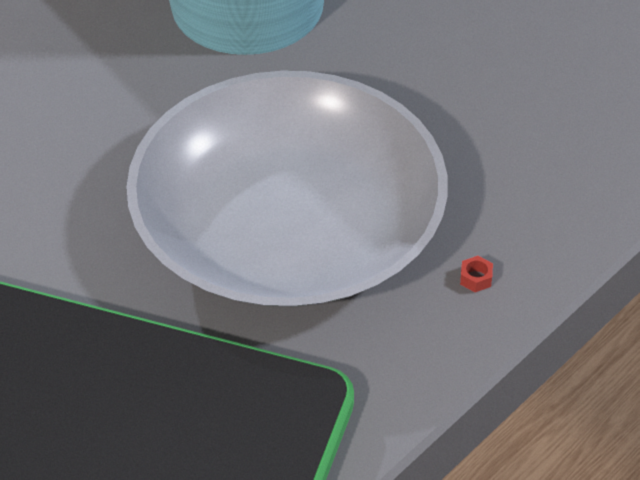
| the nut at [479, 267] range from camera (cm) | 54.2 |
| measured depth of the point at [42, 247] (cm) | 55.0 |
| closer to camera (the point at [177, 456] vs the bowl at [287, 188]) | point at [177, 456] |
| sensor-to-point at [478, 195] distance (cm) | 56.5 |
